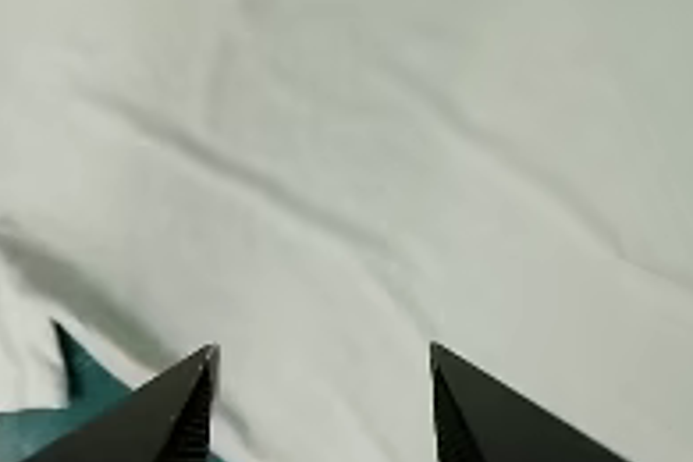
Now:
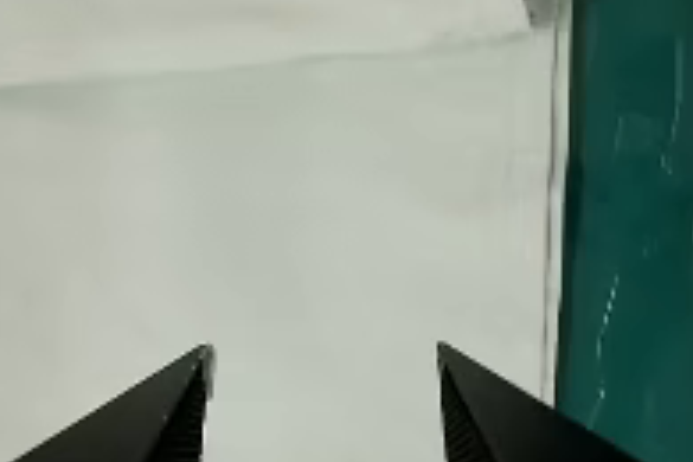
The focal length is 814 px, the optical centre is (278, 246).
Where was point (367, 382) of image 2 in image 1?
out of view
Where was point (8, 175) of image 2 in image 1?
[311, 199]
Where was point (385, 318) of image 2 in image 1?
out of view
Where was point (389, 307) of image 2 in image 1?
out of view
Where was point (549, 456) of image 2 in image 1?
on the gripper
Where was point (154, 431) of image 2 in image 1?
on the gripper
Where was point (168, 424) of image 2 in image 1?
on the gripper
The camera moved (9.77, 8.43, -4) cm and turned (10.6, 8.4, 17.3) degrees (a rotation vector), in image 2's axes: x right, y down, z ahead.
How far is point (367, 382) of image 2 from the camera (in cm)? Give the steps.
Match in image 1: out of view, so can't triangulate
Estimated depth ≈ 35.1 cm
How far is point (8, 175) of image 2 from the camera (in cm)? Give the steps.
Match in image 1: (311, 199)
Lens distortion: small
Without the rotation = (311, 199) rotated by (-10.6, -8.4, -17.3) degrees = (200, 359)
Disparity in x = 200 - 8 = 192 px
Pixels from centre = 200 - 278 = -78 px
Depth = (focal length * move right - pixels from centre * move ahead) / disparity = (814 * 9.77 - (-78) * (-4)) / 192 = (7952.78 - 312) / 192 = 7640.78 / 192 = 39.8 cm
